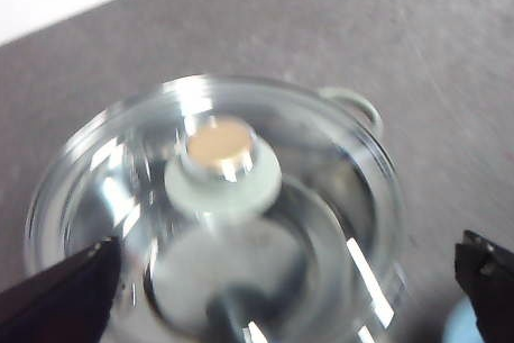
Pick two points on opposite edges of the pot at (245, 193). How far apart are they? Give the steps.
Actual size ≈ 22.9 cm
Opposite edges: (26, 245), (401, 245)
Size in the image = 401 - 26 = 375 px
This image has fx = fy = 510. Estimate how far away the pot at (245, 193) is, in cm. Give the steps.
Depth = focal length · actual size / size in the image = 510 · 22.9 / 375 = 31.1 cm
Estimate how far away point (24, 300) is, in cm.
9.4
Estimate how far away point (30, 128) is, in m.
0.547
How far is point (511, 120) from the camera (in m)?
0.566
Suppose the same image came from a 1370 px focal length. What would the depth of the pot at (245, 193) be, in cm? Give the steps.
Depth = focal length · actual size / size in the image = 1370 · 22.9 / 375 = 83.7 cm
